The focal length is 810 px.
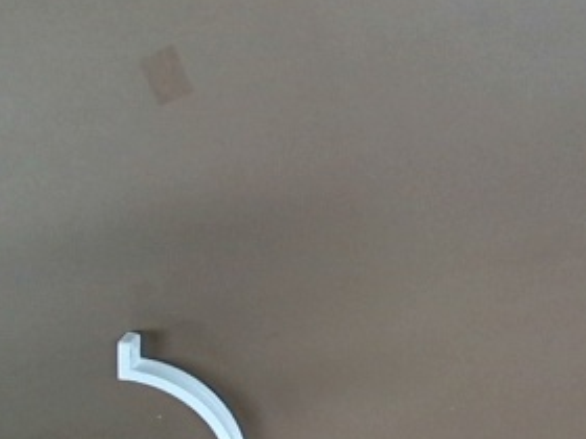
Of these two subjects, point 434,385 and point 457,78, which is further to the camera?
point 434,385

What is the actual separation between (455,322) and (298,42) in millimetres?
200

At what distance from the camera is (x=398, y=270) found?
518mm

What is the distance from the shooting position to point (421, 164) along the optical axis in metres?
0.505

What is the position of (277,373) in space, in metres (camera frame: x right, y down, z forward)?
(-0.010, 0.103, 0.539)

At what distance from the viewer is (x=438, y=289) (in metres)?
0.517

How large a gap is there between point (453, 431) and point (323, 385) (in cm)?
9.4

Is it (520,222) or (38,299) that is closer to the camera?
(520,222)

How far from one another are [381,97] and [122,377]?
24.4 centimetres

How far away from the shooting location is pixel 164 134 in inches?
20.43

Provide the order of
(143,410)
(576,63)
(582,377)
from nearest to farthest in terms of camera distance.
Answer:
1. (576,63)
2. (582,377)
3. (143,410)

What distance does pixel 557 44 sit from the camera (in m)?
0.484

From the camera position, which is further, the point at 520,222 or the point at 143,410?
the point at 143,410

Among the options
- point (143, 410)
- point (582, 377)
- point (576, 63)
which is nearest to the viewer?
point (576, 63)

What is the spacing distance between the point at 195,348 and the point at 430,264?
164 millimetres

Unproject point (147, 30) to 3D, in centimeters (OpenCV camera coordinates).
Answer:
(-8.4, -11.0, 50.8)

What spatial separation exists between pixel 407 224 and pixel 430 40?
0.366ft

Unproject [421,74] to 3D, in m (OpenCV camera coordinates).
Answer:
(0.078, -0.087, 0.495)

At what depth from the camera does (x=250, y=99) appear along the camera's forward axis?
0.509 metres

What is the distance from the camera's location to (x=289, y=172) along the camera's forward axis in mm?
514

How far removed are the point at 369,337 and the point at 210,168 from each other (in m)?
0.148

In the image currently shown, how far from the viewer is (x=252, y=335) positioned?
53.6 centimetres

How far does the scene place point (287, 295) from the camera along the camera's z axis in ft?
1.734
